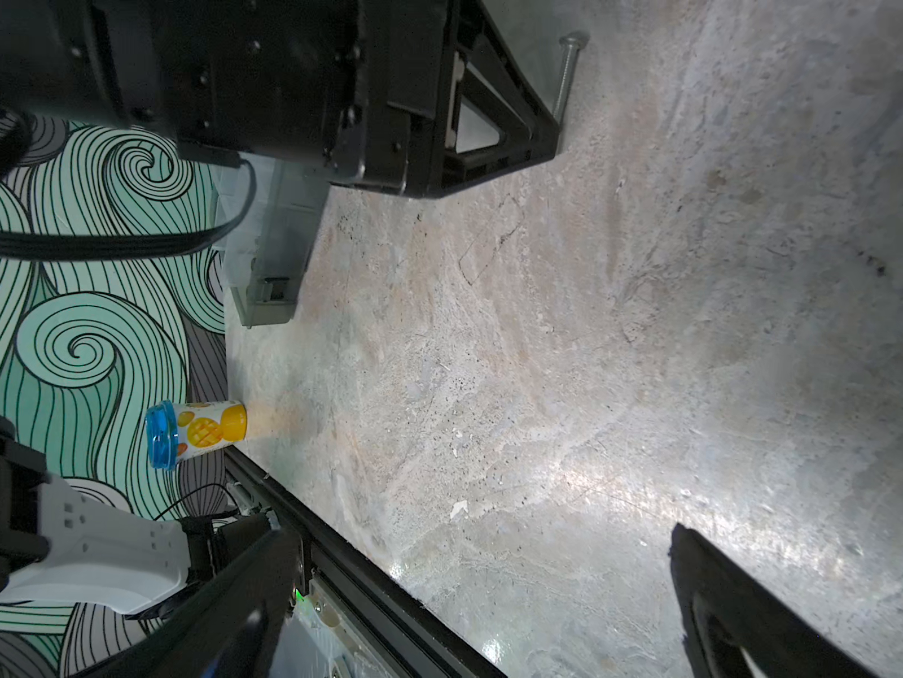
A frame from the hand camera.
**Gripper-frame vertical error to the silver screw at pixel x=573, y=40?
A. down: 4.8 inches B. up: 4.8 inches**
B. up: 4.8 inches

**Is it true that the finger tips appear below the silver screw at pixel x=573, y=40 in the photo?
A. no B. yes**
B. yes

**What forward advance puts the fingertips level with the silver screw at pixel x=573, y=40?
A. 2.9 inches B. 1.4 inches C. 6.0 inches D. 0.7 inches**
C. 6.0 inches

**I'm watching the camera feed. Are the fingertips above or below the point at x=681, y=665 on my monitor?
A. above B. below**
A. above

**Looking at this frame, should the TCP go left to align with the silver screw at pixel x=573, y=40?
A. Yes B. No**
B. No

